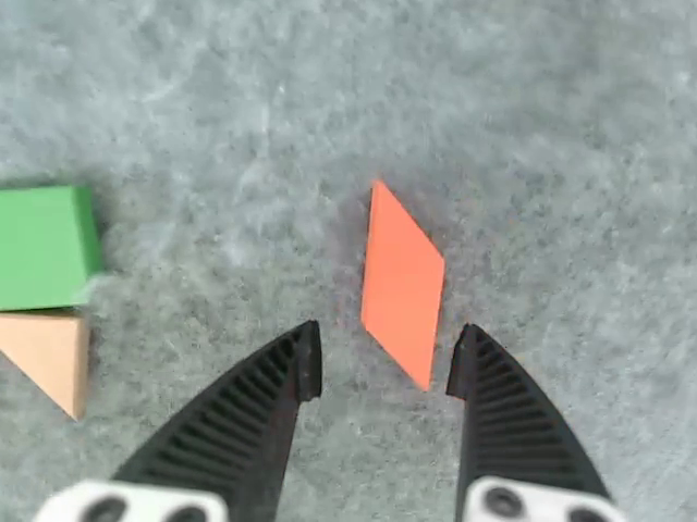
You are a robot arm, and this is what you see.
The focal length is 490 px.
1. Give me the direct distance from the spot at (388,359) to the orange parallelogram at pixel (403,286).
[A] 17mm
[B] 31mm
[B]
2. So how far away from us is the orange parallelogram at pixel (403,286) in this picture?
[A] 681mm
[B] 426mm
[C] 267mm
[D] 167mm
[D]
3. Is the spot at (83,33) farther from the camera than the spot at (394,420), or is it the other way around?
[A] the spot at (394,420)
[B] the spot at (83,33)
[A]
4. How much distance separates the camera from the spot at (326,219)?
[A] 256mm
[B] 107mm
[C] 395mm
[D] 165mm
[D]
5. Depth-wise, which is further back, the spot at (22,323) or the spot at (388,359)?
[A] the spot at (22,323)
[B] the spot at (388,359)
[B]
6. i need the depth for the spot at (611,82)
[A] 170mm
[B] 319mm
[A]
